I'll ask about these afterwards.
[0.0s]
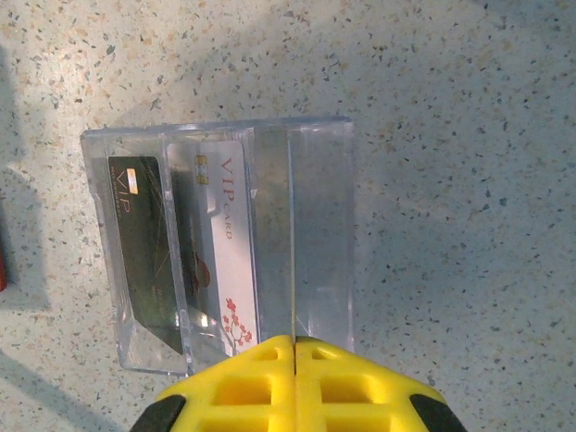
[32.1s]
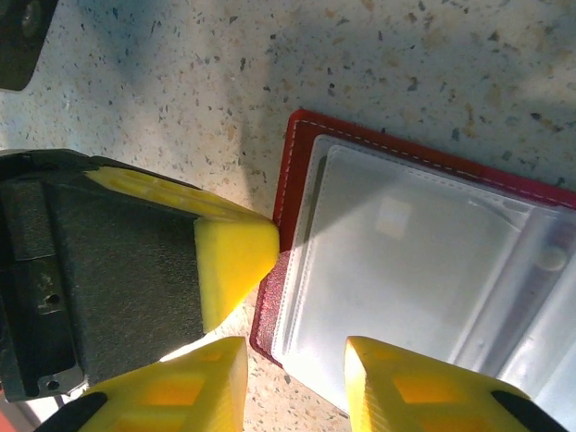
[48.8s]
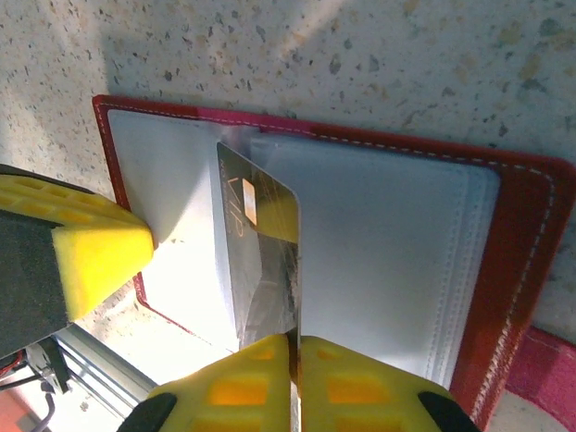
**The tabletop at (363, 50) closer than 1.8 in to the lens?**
No.

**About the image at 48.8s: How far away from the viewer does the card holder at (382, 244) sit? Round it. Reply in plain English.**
It's 4 in away.

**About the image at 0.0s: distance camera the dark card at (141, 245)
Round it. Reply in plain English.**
It's roughly 6 in from the lens.

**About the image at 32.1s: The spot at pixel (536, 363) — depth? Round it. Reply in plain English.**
4 in or so.

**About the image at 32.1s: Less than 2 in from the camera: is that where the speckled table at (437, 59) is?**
No.

